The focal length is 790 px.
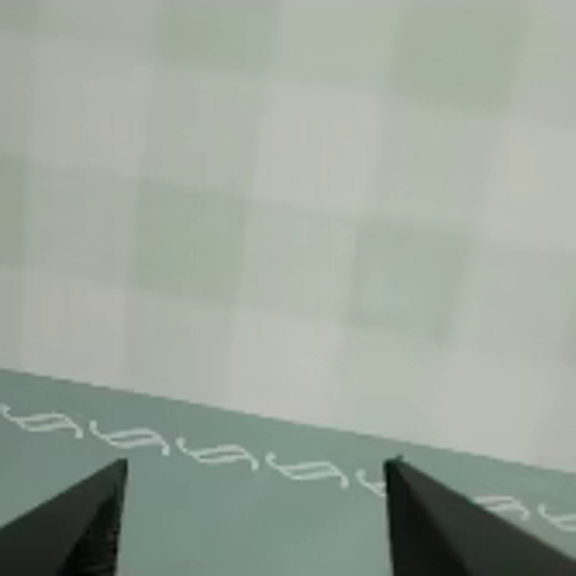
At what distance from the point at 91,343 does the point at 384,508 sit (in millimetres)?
134

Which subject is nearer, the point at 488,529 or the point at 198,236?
the point at 488,529

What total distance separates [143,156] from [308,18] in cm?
7.4

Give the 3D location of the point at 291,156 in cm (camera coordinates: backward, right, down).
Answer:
(-28.2, 0.1, -4.6)

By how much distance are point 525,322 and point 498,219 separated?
0.132 feet

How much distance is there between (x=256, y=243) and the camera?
290 millimetres

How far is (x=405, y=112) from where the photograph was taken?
27.7cm

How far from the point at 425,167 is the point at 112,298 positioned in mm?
125

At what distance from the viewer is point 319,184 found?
28.4 centimetres

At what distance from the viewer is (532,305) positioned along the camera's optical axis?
0.961 feet

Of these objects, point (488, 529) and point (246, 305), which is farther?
point (246, 305)

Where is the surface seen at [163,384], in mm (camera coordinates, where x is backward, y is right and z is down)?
(-306, -49, 38)

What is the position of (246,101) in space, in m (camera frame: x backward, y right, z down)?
(-0.277, -0.014, -0.064)

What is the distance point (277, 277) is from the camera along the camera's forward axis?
294 millimetres

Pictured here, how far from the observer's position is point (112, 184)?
0.287m

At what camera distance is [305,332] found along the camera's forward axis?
29.9cm

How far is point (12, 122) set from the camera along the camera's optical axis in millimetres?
282

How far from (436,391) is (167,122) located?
14.1cm

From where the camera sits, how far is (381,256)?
29.0 cm

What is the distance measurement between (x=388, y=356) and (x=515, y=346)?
0.154 feet
